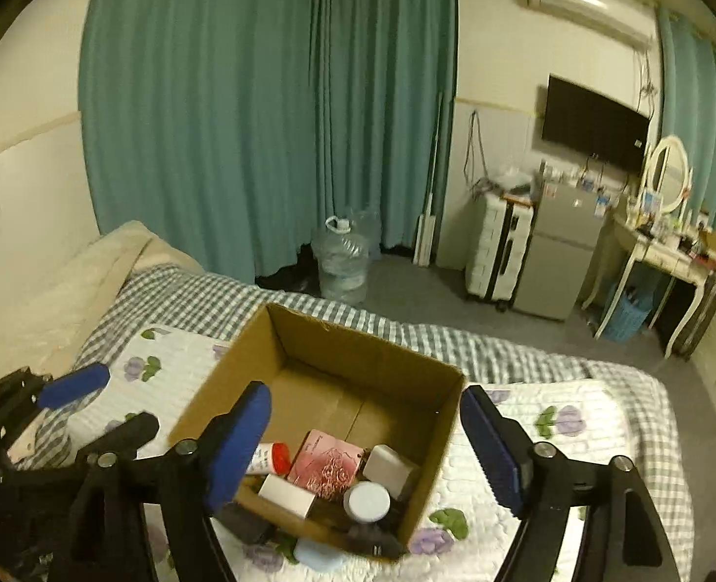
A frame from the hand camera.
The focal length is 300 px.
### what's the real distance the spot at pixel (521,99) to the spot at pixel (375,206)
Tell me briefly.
Close to 4.2ft.

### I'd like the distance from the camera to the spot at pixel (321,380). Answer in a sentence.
The spot at pixel (321,380) sits about 1.2ft away.

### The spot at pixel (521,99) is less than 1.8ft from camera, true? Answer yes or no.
No.

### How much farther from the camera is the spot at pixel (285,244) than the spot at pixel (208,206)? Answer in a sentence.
It's 2.2ft deeper.

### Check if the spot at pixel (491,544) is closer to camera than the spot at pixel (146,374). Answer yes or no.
Yes.

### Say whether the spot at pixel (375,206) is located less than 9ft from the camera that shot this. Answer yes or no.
Yes.

